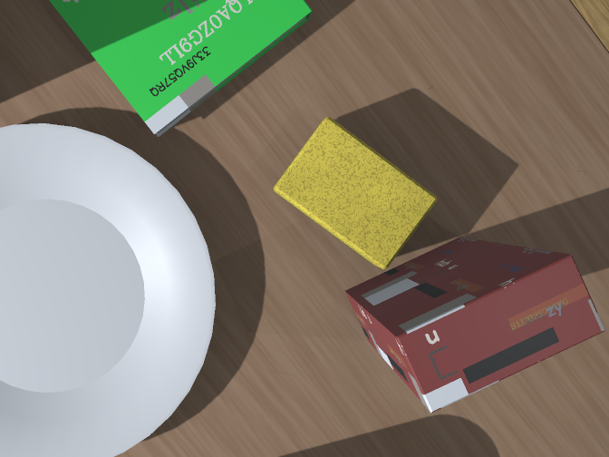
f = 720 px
1. Estimate the distance that separates the sponge at (x=354, y=193) and the surface at (x=146, y=382). [cm]
19 centimeters
2. Could you estimate how far the plate at (x=38, y=295) is from the camera in cm?
49 centimeters
3. Give me the depth of the surface at (x=75, y=144). [cm]
47 centimeters
